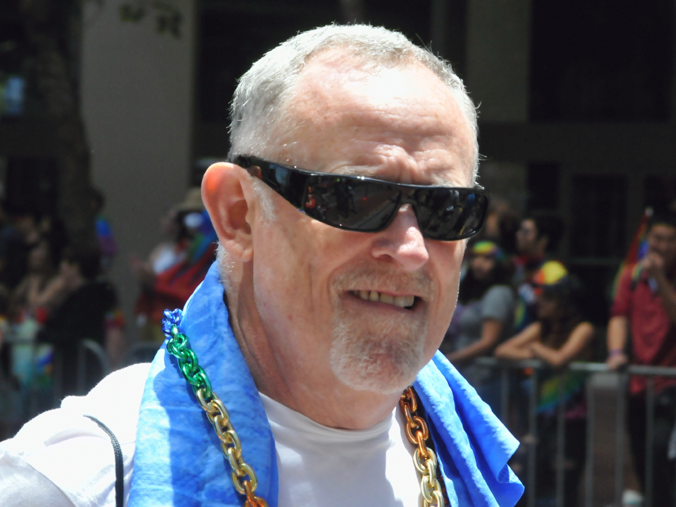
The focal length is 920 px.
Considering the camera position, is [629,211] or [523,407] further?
[629,211]

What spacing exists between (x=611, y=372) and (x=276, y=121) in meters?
4.14

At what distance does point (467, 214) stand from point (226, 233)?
0.44m

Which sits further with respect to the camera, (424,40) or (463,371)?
(424,40)

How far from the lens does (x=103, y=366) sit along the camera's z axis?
5.99m

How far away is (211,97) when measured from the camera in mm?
11568

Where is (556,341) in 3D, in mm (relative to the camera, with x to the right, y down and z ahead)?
(1284, 518, 5427)

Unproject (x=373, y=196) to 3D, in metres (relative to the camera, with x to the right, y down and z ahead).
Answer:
(0.06, -0.10, 1.55)

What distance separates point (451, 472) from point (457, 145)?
65cm

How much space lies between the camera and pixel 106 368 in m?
5.99

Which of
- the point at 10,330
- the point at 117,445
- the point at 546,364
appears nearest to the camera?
the point at 117,445

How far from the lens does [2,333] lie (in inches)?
243

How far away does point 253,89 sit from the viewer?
5.52 feet

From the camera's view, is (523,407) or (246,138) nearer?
(246,138)

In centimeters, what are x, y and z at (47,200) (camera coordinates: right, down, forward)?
(-385, -70, 1230)

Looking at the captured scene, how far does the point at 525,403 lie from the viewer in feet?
17.7

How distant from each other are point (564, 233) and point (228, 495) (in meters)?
5.87

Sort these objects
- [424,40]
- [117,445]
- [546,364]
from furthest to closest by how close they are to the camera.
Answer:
[424,40]
[546,364]
[117,445]

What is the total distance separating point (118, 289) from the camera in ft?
30.5

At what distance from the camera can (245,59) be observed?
1156cm

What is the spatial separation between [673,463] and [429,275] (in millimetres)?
4152

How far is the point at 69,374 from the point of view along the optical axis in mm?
5979

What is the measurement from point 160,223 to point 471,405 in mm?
8331
